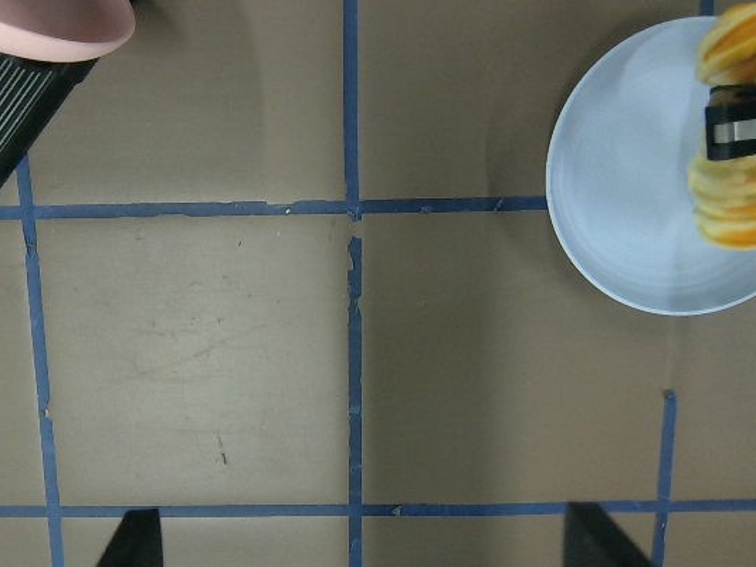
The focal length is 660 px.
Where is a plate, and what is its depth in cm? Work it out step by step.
Location: (629, 131)
Endpoints: (619, 44), (666, 313)
Span in the image = √((666 − 619)² + (313 − 44)²) = 273 px
Physical span ≈ 19.0 cm
Depth = focal length × physical span / span in the image = 660 × 19.0 / 273 = 45.9 cm
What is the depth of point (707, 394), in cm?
50.6
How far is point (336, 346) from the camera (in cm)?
50.7
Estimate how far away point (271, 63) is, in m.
0.464
